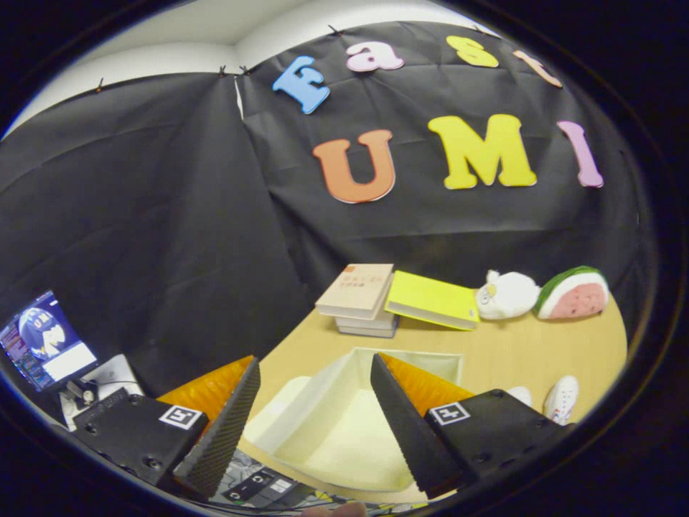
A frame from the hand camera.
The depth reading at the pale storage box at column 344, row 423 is thirty-three centimetres.
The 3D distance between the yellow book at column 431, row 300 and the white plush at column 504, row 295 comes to twenty-two centimetres.
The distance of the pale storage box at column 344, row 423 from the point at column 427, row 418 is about thirty-nine centimetres.
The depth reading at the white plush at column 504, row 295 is fifty-one centimetres.
